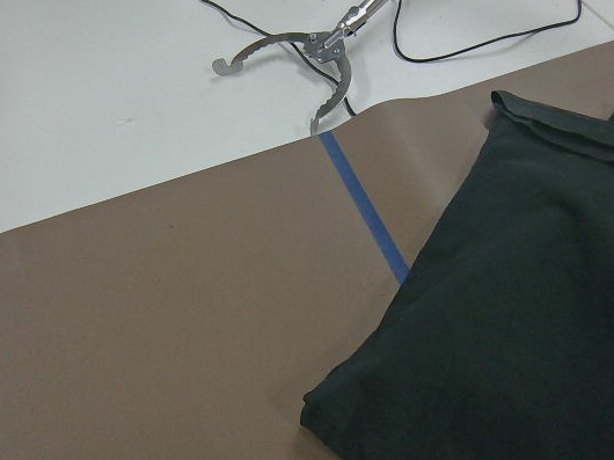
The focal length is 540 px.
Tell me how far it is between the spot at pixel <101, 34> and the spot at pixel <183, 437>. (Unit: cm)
56 cm.
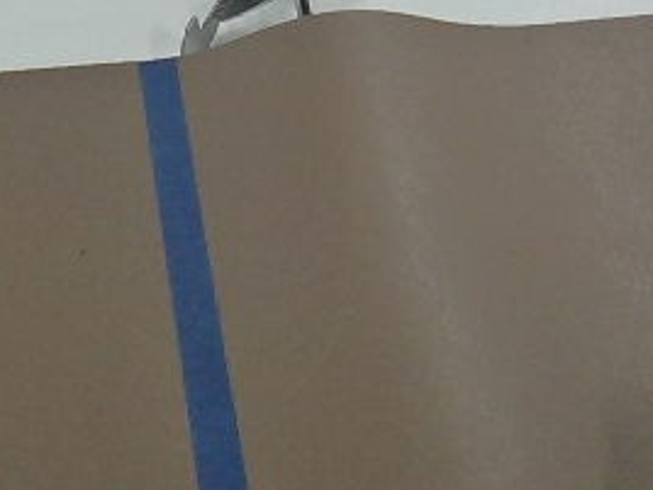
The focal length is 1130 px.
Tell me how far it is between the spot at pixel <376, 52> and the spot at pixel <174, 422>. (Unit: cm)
12 cm.
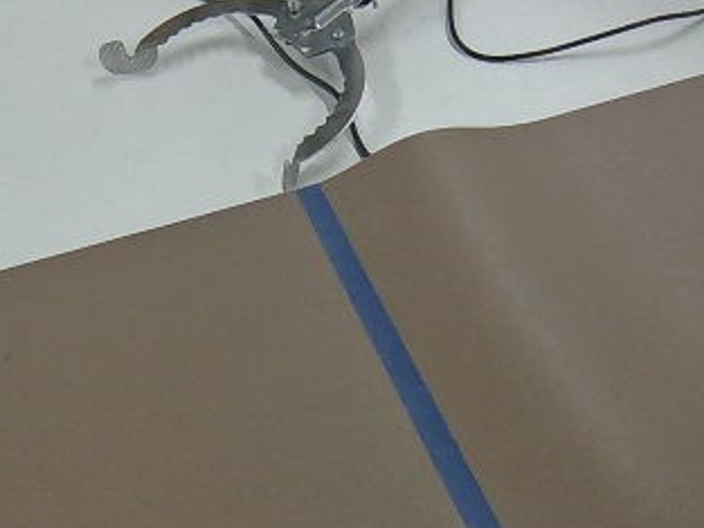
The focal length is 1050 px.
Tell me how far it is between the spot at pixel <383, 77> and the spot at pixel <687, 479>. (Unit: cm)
36 cm.
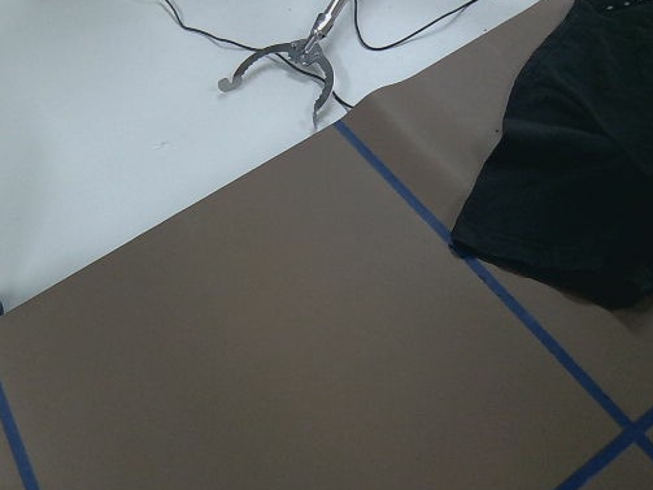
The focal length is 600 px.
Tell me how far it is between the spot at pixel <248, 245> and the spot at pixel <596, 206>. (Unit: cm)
32 cm.
